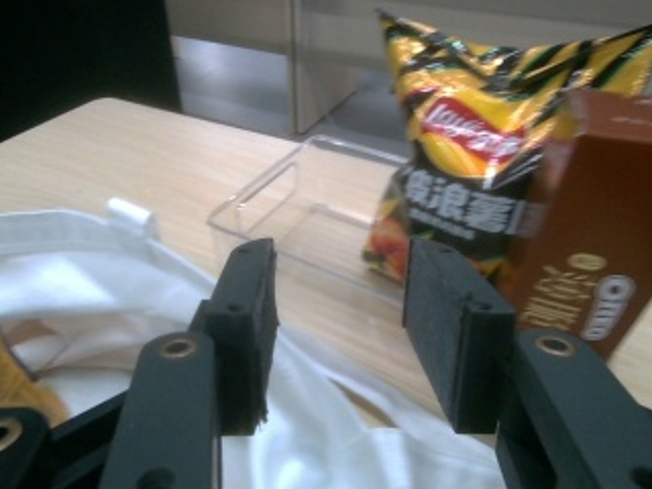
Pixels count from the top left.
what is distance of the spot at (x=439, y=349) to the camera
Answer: I'd say 85 mm.
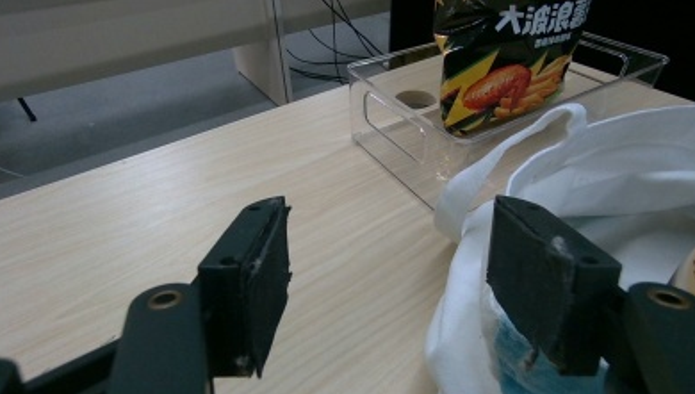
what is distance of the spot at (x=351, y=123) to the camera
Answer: I'd say 388 mm.
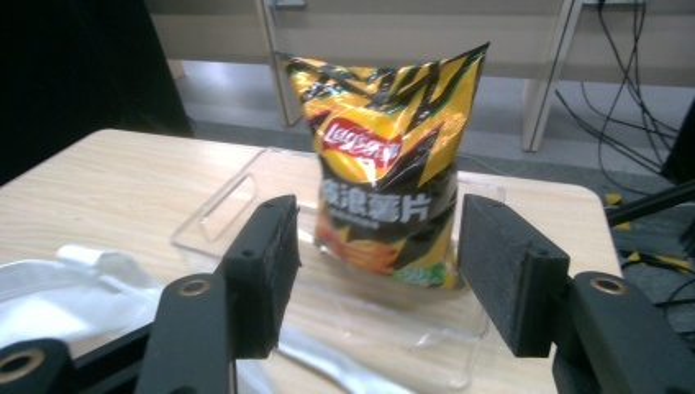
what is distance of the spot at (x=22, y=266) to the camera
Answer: I'd say 243 mm.
